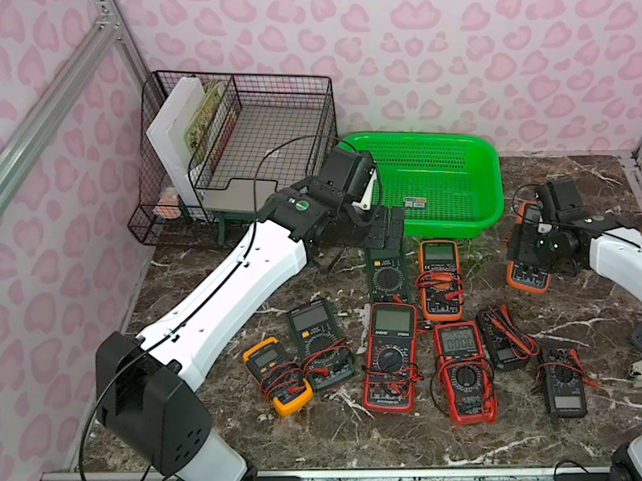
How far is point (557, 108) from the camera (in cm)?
116.5
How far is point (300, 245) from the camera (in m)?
0.53
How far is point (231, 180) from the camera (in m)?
0.91
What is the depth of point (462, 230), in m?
1.09
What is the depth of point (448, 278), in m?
0.96
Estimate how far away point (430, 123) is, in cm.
119.8
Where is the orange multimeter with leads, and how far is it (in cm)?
(442, 297), 93.3 cm
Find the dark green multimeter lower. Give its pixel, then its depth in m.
(321, 336), 0.900 m
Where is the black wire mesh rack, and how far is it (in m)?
(216, 143), 0.981 m
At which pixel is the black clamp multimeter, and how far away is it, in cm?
(562, 366), 83.8 cm
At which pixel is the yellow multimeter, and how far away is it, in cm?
(280, 379), 82.9 cm
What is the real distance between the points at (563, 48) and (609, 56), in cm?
10.9
